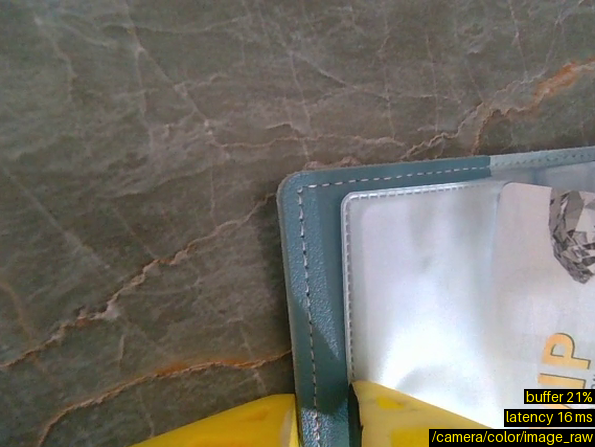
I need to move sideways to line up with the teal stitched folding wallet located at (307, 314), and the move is 0.5 cm left.
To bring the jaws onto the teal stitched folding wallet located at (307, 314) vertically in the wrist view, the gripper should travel 2.2 cm up.
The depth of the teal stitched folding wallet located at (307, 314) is 8.8 cm.
